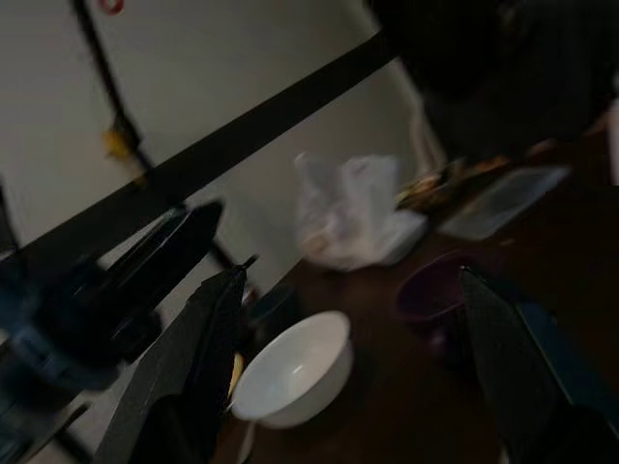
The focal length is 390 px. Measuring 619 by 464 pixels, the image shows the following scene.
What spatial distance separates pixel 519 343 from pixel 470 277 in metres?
0.029

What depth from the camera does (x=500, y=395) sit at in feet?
0.272

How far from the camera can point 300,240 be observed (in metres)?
0.763

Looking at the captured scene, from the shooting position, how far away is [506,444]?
3.08 inches

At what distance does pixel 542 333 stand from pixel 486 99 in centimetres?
94.2

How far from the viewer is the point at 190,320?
0.082 m

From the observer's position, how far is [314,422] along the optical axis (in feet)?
1.316

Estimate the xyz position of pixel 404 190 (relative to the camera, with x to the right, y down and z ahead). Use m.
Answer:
(0.185, -0.074, 0.757)

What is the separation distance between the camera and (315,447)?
37.1cm

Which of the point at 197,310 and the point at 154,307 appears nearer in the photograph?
the point at 197,310

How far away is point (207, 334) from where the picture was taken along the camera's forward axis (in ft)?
0.258

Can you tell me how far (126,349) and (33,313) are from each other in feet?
0.154

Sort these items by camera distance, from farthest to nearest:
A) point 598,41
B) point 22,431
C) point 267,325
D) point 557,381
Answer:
point 598,41
point 267,325
point 22,431
point 557,381

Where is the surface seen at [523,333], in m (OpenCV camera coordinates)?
(0.041, 0.020, 0.075)

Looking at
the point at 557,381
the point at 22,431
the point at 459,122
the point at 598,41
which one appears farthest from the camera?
the point at 459,122

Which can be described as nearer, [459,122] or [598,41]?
[598,41]

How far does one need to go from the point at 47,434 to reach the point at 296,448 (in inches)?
9.46

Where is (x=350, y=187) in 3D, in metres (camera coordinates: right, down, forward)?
(0.074, -0.074, 0.687)

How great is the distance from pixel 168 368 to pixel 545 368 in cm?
6.6

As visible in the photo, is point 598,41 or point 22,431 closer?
point 22,431

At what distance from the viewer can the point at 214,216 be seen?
0.728 ft

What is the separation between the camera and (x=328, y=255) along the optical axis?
0.718 meters

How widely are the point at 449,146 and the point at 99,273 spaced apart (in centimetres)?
97.8
